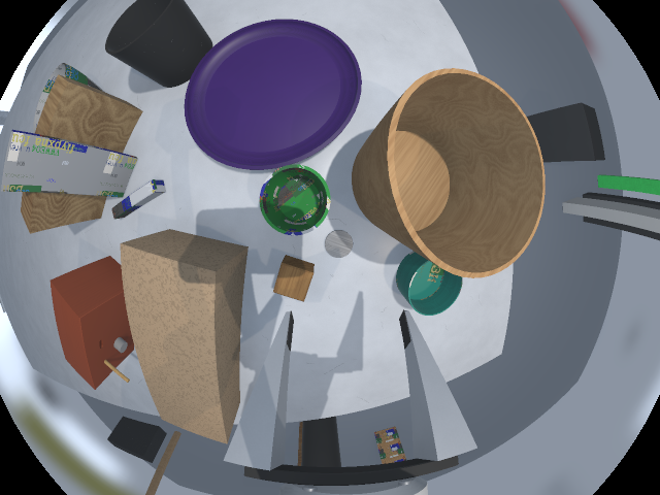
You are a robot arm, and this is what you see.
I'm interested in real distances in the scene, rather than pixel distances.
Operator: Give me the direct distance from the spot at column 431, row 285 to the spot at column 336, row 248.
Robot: ~10.3 cm
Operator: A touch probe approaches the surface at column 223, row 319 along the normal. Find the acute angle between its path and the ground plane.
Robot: ~0 deg
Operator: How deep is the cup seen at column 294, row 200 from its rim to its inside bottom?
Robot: ~3.6 cm
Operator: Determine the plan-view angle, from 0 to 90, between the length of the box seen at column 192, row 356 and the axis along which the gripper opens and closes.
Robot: ~77 deg
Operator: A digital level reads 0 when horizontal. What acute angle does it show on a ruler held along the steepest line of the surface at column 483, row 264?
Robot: ~90 deg
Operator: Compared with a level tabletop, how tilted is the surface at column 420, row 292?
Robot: ~0 deg
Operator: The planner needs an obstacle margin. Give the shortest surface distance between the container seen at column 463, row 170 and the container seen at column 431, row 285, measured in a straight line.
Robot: ~1.3 cm
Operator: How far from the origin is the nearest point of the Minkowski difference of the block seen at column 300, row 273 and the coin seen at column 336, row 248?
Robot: ~1.5 cm
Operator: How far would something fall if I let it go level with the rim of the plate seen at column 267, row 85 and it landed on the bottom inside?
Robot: ~1.1 cm
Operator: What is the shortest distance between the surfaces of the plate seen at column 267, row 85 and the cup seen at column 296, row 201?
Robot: ~0.8 cm
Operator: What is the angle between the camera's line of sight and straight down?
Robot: ~13 deg
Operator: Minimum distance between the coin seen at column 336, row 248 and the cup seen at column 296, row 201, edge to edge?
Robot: ~2.0 cm
